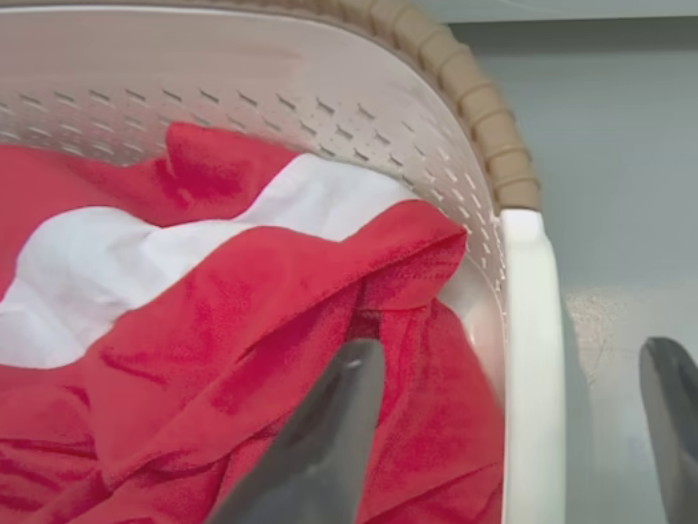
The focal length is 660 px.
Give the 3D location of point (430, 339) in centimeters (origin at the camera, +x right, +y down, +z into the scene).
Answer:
(2.4, 2.3, 20.0)

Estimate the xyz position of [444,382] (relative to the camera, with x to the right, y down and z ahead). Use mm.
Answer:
(28, 36, 196)

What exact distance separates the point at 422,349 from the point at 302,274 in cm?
4.0

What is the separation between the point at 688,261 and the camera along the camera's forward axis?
9.36 inches

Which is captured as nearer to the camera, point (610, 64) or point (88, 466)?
point (88, 466)

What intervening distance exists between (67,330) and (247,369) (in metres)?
0.086

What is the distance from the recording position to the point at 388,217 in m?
0.200

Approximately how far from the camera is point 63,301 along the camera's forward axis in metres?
0.248

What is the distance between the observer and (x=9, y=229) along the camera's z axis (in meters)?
0.258

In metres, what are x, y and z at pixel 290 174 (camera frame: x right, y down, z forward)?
(-0.016, -0.025, 0.214)

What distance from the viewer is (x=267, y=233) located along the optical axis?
200 millimetres

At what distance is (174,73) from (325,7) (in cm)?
6.1

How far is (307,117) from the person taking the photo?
8.35 inches

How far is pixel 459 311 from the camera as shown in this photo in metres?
0.217

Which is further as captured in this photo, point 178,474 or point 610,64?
point 610,64

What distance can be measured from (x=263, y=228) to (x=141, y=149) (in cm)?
7.1

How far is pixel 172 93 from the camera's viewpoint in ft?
0.749

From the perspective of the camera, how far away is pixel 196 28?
8.09 inches

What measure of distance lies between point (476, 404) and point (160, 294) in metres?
0.100

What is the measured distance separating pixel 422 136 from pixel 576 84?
0.117 meters
